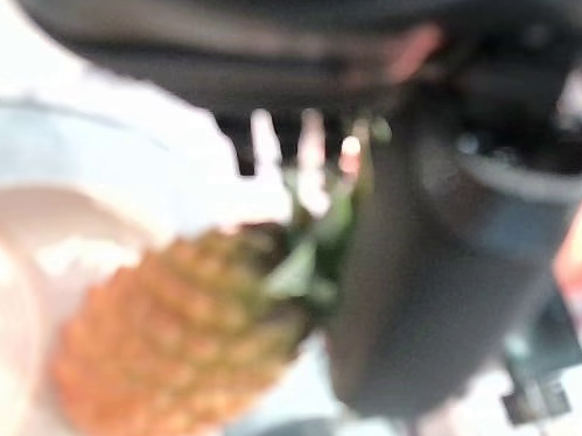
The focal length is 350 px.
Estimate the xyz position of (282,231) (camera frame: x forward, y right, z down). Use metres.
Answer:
(0.129, -0.003, 0.005)

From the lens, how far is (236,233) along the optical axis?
0.135m

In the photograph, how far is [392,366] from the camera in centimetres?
8.0

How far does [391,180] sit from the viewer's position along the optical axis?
6.2 centimetres

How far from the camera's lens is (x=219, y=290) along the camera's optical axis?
0.435 feet

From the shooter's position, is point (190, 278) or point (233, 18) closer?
point (233, 18)

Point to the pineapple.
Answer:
(177,343)

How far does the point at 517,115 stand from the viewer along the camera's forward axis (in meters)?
0.051

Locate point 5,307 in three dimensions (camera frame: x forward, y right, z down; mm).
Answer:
(175, -133, 42)

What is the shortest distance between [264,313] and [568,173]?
105 mm

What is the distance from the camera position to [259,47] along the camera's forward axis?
0.050 meters

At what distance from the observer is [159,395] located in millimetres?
142

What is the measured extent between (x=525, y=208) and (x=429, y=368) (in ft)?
0.155

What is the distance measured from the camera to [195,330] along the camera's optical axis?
13.4 centimetres

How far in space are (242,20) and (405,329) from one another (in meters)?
0.061

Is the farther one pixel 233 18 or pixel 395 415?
pixel 395 415

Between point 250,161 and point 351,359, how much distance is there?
3.02 inches

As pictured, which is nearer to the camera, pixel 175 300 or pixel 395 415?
pixel 395 415
